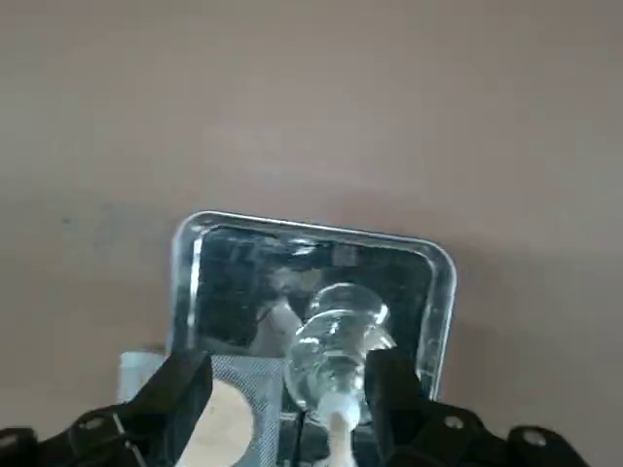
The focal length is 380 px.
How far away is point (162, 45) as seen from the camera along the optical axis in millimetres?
287

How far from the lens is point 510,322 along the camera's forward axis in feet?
0.906

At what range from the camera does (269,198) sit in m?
0.289

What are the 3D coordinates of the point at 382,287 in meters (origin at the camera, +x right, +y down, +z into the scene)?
(0.051, 0.038, 0.284)

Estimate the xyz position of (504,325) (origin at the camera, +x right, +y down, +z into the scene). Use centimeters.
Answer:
(14.1, 6.5, 27.7)

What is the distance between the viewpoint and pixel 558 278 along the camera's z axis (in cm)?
26.9

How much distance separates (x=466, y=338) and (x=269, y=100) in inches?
9.12

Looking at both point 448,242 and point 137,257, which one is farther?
point 137,257

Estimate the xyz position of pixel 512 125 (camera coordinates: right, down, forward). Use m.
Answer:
(0.140, -0.079, 0.264)

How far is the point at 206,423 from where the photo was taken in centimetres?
29.5

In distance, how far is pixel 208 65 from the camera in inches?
11.21

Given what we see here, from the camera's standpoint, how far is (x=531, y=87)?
0.260 metres

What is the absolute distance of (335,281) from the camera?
288 mm

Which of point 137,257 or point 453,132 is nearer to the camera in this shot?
point 453,132

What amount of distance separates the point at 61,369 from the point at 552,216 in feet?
1.357

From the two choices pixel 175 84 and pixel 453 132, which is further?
pixel 175 84

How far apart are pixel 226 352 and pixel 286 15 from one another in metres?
0.263

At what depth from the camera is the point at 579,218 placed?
0.264 m

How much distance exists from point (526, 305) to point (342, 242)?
14.2 centimetres

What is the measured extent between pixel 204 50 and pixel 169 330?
0.707ft

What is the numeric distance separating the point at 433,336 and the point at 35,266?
331 mm
